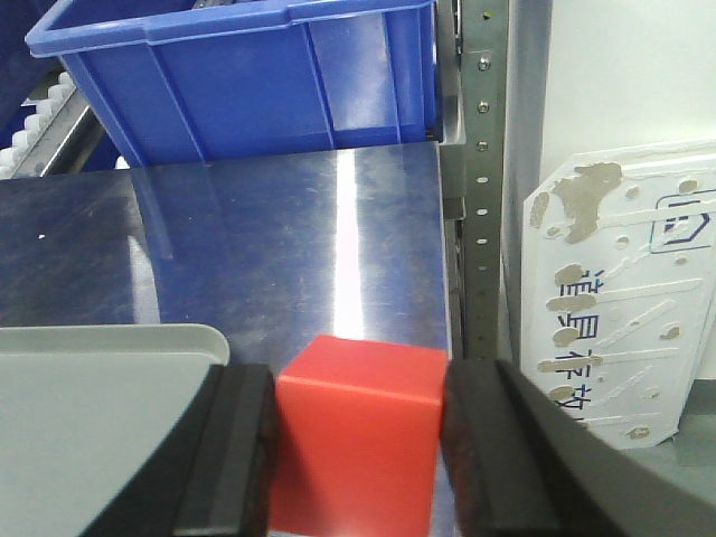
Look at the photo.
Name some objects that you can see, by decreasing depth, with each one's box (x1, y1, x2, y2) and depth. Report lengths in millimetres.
blue plastic bin: [26, 0, 436, 166]; 497 mm
gray plastic tray: [0, 324, 229, 537]; 327 mm

